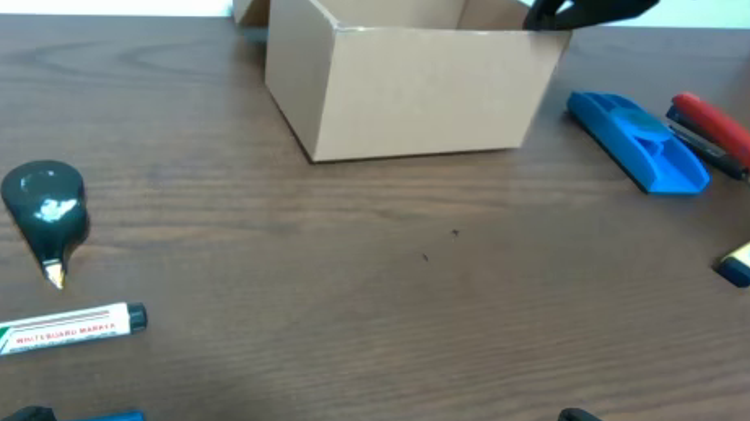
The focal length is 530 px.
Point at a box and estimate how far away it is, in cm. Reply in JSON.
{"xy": [410, 72], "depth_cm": 36.2}
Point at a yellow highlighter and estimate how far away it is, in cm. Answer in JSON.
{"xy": [745, 267], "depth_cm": 35.9}
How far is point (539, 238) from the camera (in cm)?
37.3
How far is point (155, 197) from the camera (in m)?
0.35
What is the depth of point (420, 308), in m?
0.31
